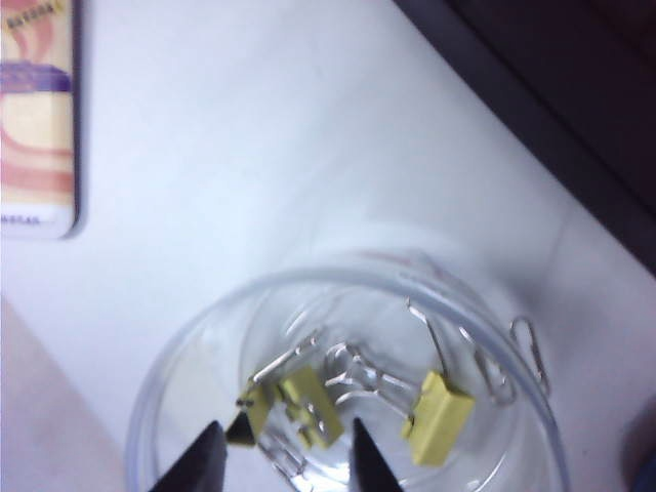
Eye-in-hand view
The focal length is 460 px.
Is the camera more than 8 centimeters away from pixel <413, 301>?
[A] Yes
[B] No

[A]

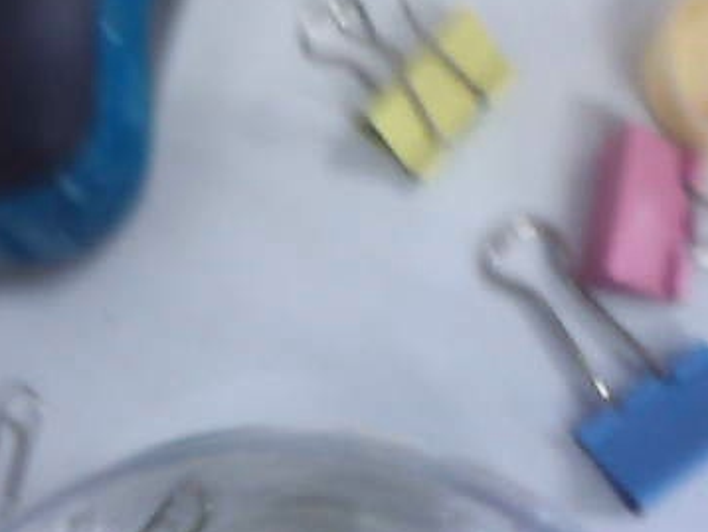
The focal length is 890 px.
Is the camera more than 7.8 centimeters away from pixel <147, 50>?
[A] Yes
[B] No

[A]

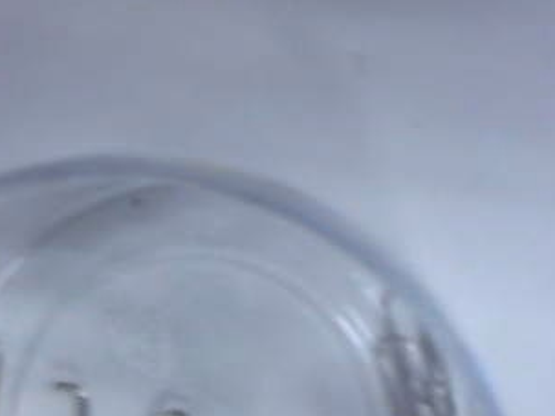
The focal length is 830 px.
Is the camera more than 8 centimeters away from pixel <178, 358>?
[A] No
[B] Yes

[B]

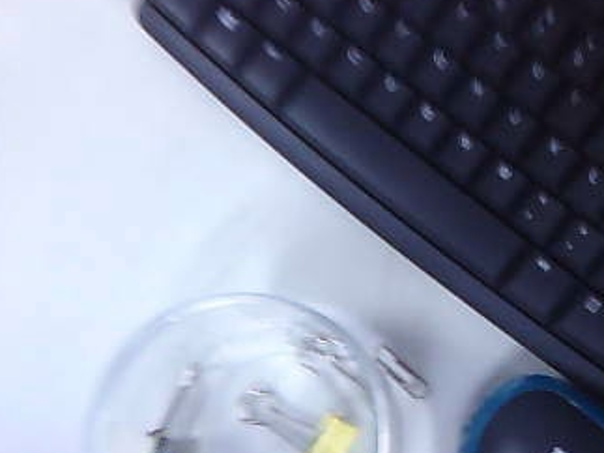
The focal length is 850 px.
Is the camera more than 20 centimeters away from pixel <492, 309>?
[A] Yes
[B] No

[A]

